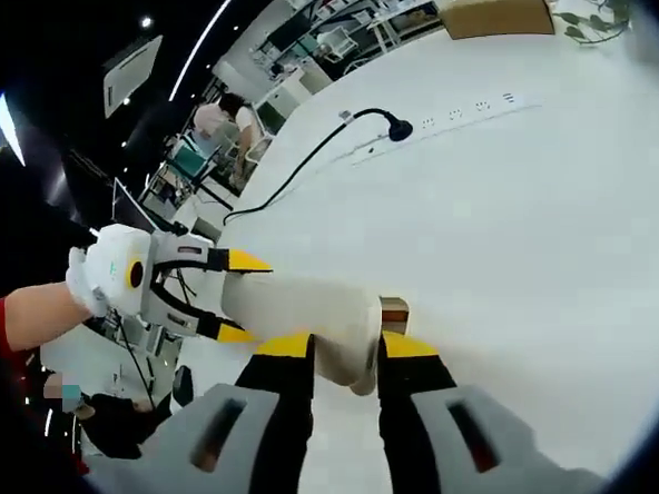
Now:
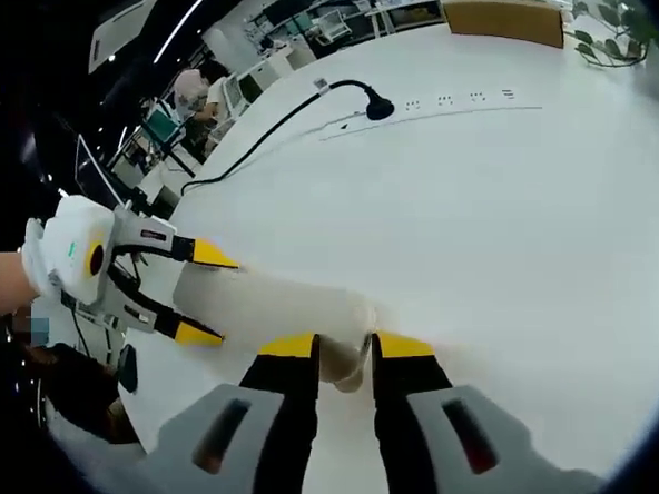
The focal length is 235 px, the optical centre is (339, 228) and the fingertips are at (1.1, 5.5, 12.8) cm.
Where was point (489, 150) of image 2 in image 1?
[497, 157]
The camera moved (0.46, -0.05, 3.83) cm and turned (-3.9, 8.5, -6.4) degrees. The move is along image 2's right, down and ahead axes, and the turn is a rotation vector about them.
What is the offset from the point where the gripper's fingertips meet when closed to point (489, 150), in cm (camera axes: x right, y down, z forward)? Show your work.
Same point in image 1: (497, 157)
Lens distortion: too large to triangulate
Depth by eye ≈ 16.8 cm
Right of the camera ≈ 13.2 cm
Down from the camera ≈ -6.9 cm
From the fingertips = (right, down, depth) - fingertips = (13.2, -6.9, 16.8) - (1.1, 5.5, 12.8) = (12.1, -12.4, 4.0) cm
Would the fingertips close on that exact spot? no
